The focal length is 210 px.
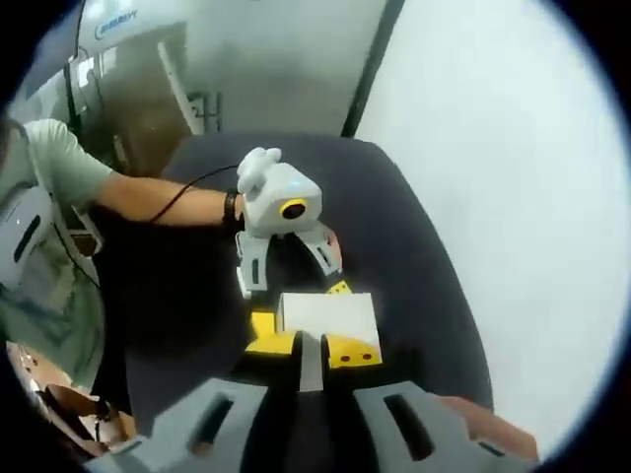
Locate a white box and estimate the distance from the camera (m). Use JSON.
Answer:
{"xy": [327, 312], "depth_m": 0.136}

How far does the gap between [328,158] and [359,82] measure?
18.99 inches

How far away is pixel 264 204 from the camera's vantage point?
0.179 m

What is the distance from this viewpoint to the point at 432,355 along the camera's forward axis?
29.3 cm

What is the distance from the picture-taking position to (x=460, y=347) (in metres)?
0.309

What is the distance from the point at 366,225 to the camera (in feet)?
1.441

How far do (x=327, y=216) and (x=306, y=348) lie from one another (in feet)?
1.094

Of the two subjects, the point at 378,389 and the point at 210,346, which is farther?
the point at 210,346

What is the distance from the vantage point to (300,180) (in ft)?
0.605

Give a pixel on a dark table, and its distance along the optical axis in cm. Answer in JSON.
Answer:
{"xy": [414, 256], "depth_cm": 42.0}

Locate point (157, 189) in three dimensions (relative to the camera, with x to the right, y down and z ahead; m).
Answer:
(-0.250, -0.074, 0.254)

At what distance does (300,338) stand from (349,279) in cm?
25.5

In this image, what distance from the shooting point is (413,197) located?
1.813 feet

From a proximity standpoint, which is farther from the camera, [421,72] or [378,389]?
[421,72]

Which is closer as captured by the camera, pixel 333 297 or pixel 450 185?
pixel 333 297

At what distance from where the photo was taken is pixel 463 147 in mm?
367

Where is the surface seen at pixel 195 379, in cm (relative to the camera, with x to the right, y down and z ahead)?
(-16.5, 20.0, 20.1)

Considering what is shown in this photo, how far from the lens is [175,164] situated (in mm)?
429
